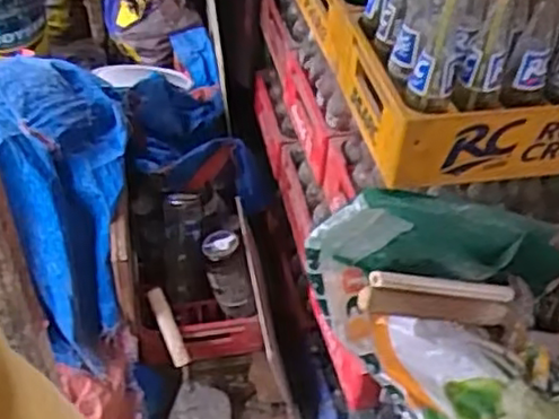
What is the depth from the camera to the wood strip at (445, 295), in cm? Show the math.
Opposite edges: (361, 289), (512, 307)
Actual size across the line of sight ≈ 22.4 cm
Size in the image = √((512 - 361)² + (307 - 289)²) = 152 px
Focal length ≈ 740 px
Distance from the camera = focal length × actual size / size in the image = 740 × 22.4 / 152 = 109.1 cm
